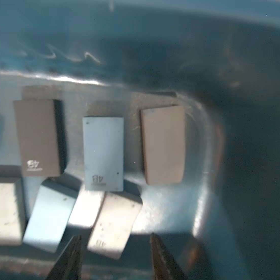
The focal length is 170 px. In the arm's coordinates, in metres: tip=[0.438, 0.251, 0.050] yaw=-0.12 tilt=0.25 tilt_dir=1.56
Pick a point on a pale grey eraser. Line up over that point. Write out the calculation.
Pale grey eraser: pixel (113, 225)
Going straight down, the gripper lands at: (118, 222)
Offset right in the image ~ -0.003 m
Offset up in the image ~ -0.002 m
Image right, in the arm's axes = (cos(yaw), sin(yaw)) = (cos(-0.12), sin(-0.12)) = (0.993, -0.120)
Image up, in the arm's axes = (-sin(yaw), cos(yaw)) = (0.120, 0.993)
Move = offset right * image right + offset up * image up = -0.003 * (0.993, -0.120) + (-0.002) * (0.120, 0.993) = (-0.003, -0.002) m
New position = tip + move = (0.438, 0.251) + (-0.003, -0.002) = (0.435, 0.249) m
Distance to move = sqrt((-0.003)**2 + (-0.002)**2) = 0.004 m
Lined up already (within 0.02 m)? 0.004 < 0.02, so yes
